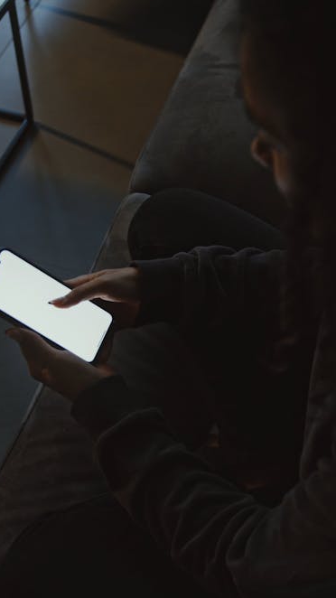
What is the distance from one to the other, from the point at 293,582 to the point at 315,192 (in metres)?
0.35

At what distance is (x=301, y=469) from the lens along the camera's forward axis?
0.70 meters

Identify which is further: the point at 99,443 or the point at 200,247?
the point at 200,247

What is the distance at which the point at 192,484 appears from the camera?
0.78 meters

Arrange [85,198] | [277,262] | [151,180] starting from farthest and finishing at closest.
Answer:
[85,198]
[151,180]
[277,262]

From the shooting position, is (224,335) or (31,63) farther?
(31,63)

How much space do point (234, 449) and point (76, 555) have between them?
0.84 feet

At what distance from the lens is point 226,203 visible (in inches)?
47.0

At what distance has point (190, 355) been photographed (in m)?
1.11

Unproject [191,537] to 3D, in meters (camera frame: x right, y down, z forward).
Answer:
(0.02, 0.24, 0.75)

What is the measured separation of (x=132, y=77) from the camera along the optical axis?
6.86 feet

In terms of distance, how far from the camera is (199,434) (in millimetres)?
1057

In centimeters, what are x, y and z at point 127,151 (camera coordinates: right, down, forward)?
(-10, -38, 192)

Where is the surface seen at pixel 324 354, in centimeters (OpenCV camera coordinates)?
(15, 5, 69)

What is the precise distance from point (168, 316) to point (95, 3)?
1560 mm

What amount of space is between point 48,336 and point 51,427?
0.14m

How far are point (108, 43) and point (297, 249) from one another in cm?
172

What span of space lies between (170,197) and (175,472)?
1.72ft

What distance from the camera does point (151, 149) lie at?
4.63 ft

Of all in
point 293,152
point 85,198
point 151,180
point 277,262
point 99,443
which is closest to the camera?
point 293,152

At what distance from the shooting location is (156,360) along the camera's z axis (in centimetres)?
112

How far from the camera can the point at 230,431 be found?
993 mm

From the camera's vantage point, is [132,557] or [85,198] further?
[85,198]
